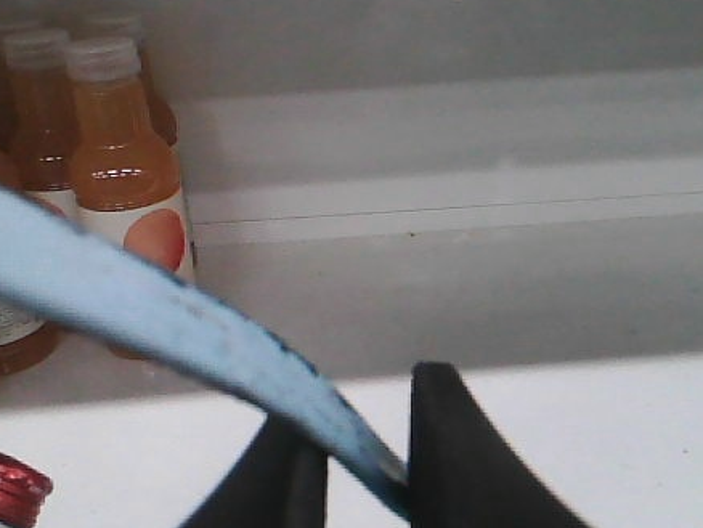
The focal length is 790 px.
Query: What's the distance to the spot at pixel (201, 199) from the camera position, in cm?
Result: Roughly 63.8 cm.
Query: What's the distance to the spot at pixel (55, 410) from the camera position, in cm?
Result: Roughly 46.8 cm.
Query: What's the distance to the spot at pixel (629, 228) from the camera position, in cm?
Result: Roughly 65.6 cm.
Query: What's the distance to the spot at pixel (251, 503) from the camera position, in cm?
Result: Roughly 8.0 cm.
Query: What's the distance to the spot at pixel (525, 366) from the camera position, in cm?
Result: Roughly 49.0 cm.
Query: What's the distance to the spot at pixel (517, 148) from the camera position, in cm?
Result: Roughly 63.4 cm.
